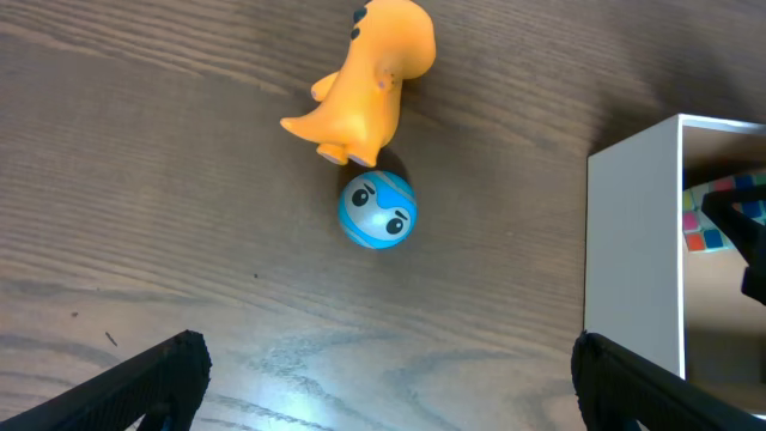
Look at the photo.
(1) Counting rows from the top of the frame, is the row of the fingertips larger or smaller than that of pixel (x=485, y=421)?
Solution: smaller
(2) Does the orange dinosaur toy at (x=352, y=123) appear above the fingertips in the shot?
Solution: yes
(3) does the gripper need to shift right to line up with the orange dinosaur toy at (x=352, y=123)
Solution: no
